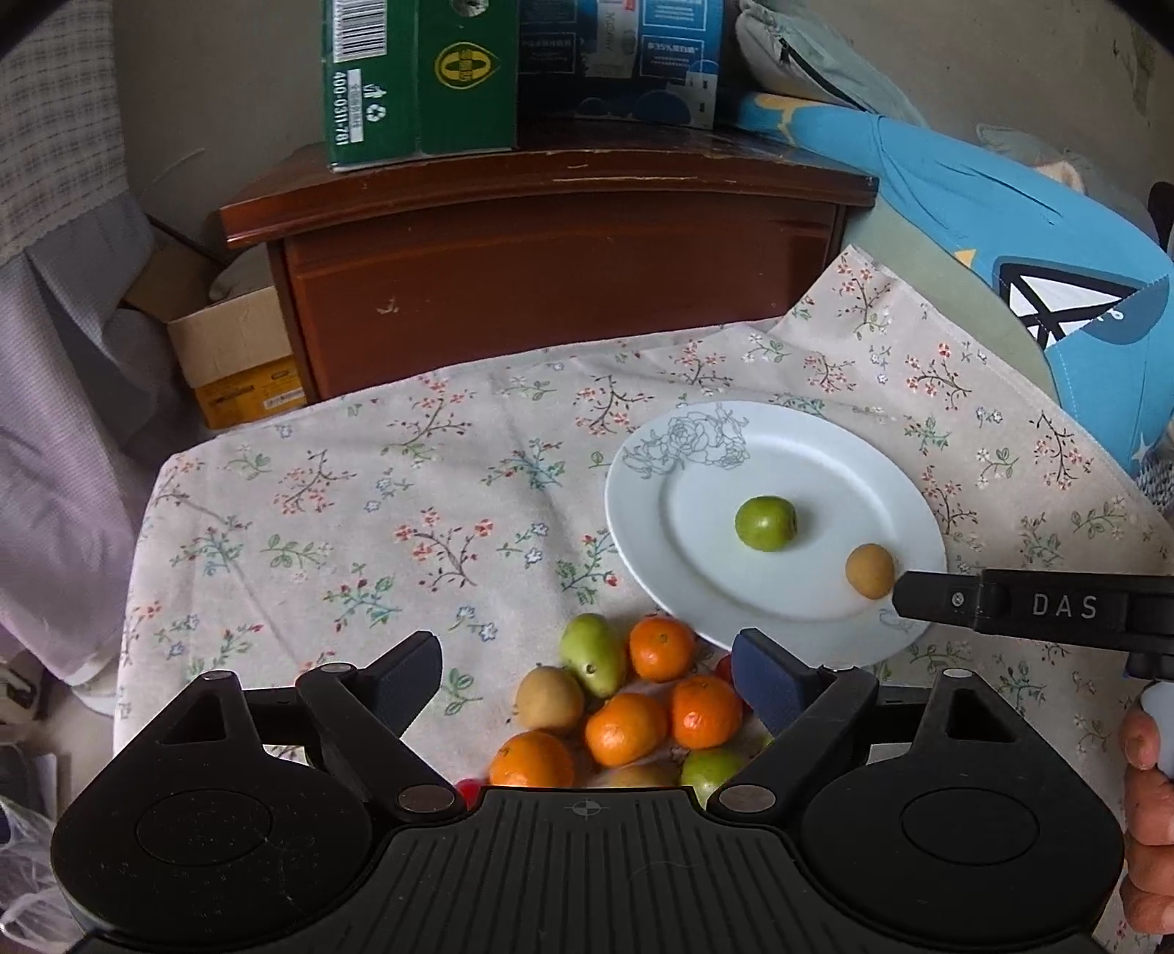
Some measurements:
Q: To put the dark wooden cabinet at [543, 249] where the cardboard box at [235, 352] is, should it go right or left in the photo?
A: Left.
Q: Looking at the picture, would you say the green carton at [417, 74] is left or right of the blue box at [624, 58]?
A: Left.
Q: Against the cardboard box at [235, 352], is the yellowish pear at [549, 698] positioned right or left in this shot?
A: Right.
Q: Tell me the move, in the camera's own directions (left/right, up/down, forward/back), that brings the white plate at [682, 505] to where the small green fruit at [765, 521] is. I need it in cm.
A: Right by 4 cm, down by 1 cm, back by 3 cm.
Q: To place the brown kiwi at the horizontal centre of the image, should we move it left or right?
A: Left.
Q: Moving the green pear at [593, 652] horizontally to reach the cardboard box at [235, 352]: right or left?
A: Left.
